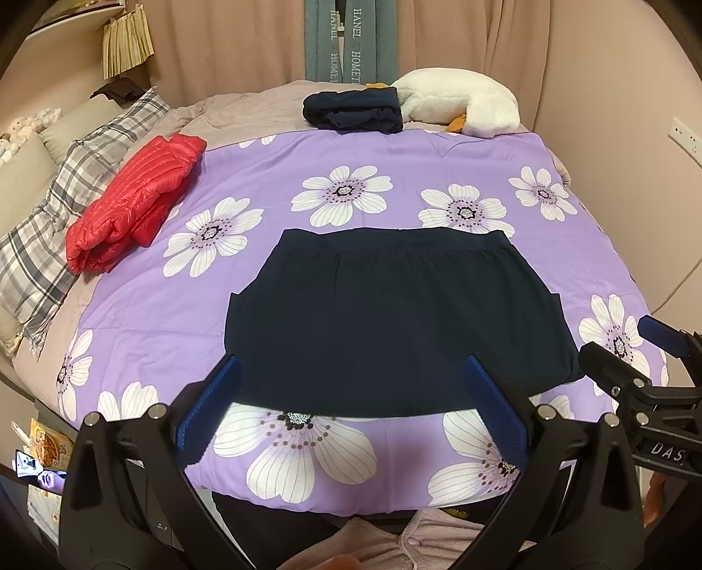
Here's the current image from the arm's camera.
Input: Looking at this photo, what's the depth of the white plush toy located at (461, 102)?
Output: 28.0 inches
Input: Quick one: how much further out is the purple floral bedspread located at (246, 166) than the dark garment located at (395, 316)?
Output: 13.2 inches
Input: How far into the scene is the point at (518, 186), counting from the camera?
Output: 26.7 inches
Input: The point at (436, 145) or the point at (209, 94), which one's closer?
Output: the point at (436, 145)
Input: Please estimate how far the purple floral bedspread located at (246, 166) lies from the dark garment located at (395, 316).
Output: 25.6 inches
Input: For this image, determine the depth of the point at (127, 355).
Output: 14.5 inches
